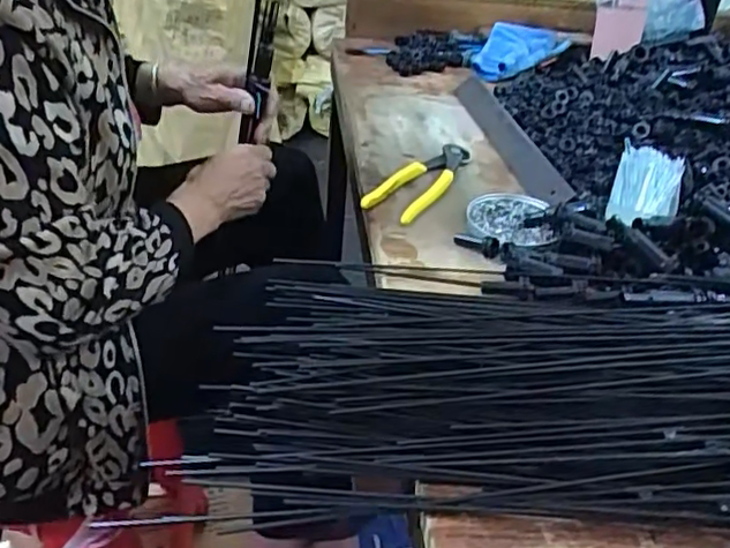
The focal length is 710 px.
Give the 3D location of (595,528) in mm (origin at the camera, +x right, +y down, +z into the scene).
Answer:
(127, 140, 385)

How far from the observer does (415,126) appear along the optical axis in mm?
803

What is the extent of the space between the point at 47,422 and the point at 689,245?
22.38 inches

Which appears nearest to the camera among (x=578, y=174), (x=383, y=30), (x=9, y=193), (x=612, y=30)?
(x=9, y=193)

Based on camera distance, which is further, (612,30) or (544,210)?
(612,30)

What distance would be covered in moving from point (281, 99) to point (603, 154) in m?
1.668

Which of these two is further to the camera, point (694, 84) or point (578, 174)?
point (694, 84)

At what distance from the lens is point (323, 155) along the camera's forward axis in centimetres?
232.4

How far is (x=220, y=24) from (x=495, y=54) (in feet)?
3.329

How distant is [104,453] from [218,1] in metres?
1.365

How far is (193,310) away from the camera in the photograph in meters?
0.672

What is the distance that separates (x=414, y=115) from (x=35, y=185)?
17.42 inches

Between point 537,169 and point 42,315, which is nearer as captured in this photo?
point 42,315

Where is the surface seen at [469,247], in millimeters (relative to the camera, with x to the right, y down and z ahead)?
(89, -23, 600)

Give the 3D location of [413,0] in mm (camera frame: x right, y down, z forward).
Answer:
(68, -382, 987)

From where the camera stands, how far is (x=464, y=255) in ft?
1.954

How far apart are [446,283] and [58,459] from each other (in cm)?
39.1

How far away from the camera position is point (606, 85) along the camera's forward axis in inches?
33.44

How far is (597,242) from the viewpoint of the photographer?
580 millimetres

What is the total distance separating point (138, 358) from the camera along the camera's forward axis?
2.210 feet

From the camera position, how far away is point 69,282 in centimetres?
54.9

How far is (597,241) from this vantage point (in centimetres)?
58.1

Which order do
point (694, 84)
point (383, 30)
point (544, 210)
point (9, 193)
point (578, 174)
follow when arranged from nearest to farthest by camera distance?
point (9, 193) < point (544, 210) < point (578, 174) < point (694, 84) < point (383, 30)
